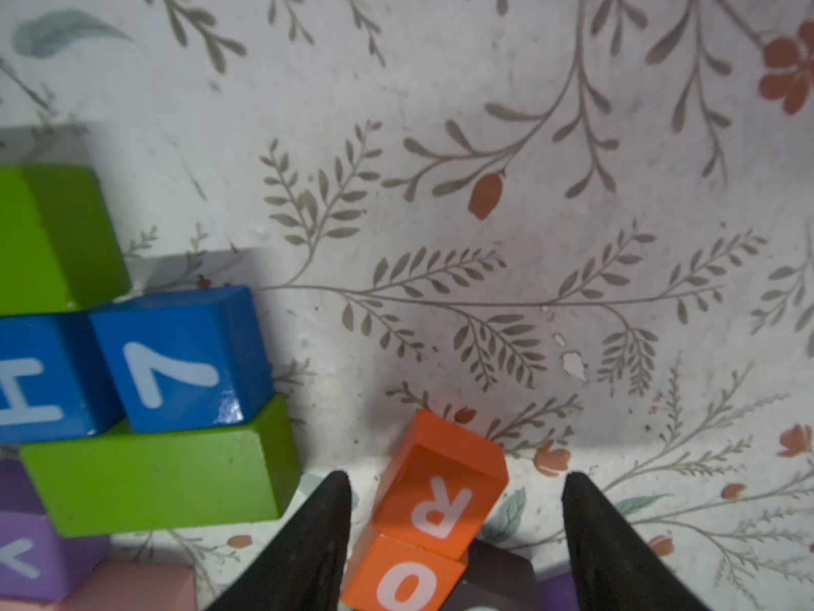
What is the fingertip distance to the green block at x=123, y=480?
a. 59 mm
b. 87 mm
b
